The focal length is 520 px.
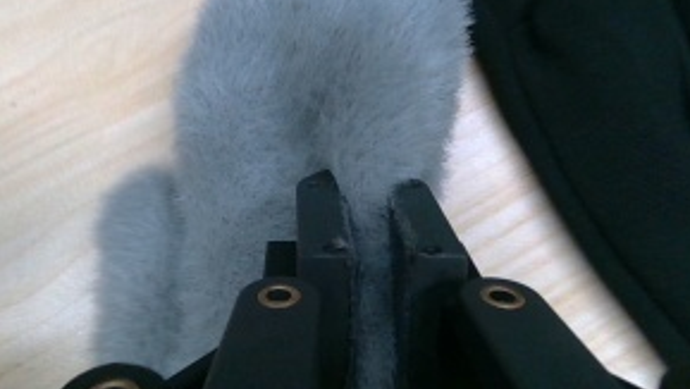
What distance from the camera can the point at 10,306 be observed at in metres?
0.137

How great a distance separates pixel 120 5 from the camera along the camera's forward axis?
0.556 ft

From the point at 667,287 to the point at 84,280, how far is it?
14.8 centimetres

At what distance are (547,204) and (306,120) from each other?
71 mm

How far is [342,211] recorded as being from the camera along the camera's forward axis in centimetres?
9.3

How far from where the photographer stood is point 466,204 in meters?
0.145

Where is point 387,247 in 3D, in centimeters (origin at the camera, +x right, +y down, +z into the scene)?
(0.8, 1.0, 9.7)

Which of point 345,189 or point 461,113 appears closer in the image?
point 345,189

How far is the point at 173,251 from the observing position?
13.5 cm

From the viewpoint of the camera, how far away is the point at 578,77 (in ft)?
0.473

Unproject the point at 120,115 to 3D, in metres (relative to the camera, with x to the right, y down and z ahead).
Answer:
(-0.070, -0.024, 0.156)

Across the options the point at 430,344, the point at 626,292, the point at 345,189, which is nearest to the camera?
the point at 430,344

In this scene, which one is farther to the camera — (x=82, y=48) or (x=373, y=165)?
(x=82, y=48)

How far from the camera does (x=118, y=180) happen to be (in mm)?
149

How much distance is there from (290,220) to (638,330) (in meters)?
0.092

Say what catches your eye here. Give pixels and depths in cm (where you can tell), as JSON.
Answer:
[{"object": "small grey fuzzy mitten", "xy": [321, 48]}, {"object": "held mitten", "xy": [643, 110], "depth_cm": 14.0}]

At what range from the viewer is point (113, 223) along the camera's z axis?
5.56 inches
